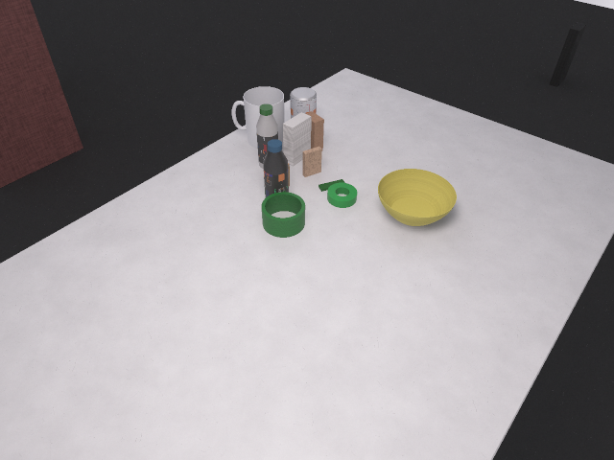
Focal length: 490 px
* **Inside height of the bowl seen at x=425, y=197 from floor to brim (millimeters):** 55
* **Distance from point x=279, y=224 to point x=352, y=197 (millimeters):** 190
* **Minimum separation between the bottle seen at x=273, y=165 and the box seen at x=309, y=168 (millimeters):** 79
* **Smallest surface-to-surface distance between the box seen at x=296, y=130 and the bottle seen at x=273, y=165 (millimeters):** 108
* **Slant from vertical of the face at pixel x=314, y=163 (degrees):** 0
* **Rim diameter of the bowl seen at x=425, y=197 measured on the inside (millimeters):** 162
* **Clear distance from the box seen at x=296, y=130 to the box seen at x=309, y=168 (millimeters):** 41
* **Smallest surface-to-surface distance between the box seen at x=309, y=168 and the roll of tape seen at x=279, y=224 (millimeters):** 120
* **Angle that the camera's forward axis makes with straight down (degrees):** 47
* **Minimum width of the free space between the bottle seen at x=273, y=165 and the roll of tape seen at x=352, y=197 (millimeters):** 87
